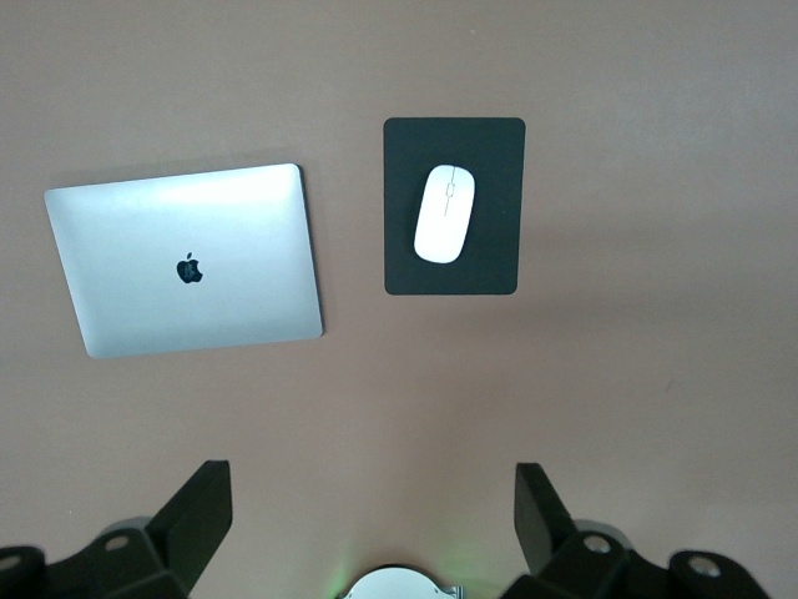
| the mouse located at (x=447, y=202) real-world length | 0.113 m |
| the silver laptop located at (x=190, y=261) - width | 0.212 m |
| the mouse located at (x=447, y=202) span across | 0.056 m |
